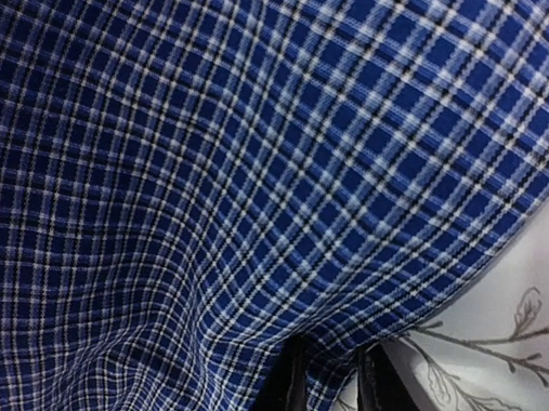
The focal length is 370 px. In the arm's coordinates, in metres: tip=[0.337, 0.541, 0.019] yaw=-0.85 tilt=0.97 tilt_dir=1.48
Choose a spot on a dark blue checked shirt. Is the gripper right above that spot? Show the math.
Dark blue checked shirt: pixel (273, 121)
Where the gripper would land: (331, 349)
Error right in the picture ≈ 0.007 m, ignoring height (the point only appears left of the landing spot because of the viewpoint)
Error up in the picture ≈ 0.059 m
Picture right, in the arm's axes = (cos(yaw), sin(yaw)) = (cos(-0.85), sin(-0.85)) = (0.660, -0.751)
Picture up, in the arm's axes = (-sin(yaw), cos(yaw)) = (0.751, 0.660)
Move = error right · picture right + error up · picture up = 0.007 · (0.660, -0.751) + 0.059 · (0.751, 0.660) = (0.049, 0.034) m
Target = tip + move = (0.337, 0.541) + (0.049, 0.034) = (0.386, 0.575) m
Length of the move = √(0.049² + 0.034²) = 0.060 m
Lined up (within 0.02 m)? 0.060 ≥ 0.02, so no
